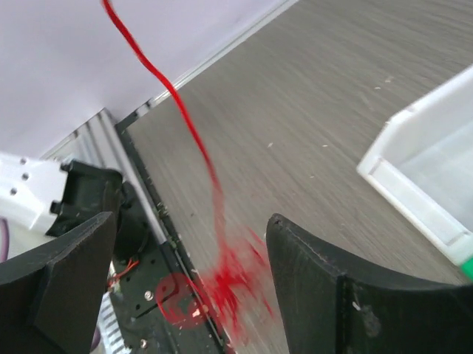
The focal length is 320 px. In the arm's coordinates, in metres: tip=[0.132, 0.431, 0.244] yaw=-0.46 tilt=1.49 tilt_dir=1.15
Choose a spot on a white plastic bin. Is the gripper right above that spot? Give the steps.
White plastic bin: at (437, 162)
Spot straight below the gripper: (286, 316)
Error right in the picture ≈ 0.179 m
Error up in the picture ≈ 0.130 m
Picture right, in the arm's axes = (cos(yaw), sin(yaw)) = (cos(-0.46), sin(-0.46)) = (0.896, -0.444)
Picture up, in the arm's axes = (-sin(yaw), cos(yaw)) = (0.444, 0.896)
Move = error right * picture right + error up * picture up = 0.179 * (0.896, -0.444) + 0.130 * (0.444, 0.896) = (0.218, 0.037) m
Goal = tip + move = (0.132, 0.431) + (0.218, 0.037) = (0.350, 0.468) m
Distance to move = sqrt(0.218^2 + 0.037^2) = 0.221 m
Lined up (within 0.02 m)? 0.221 >= 0.02, so no
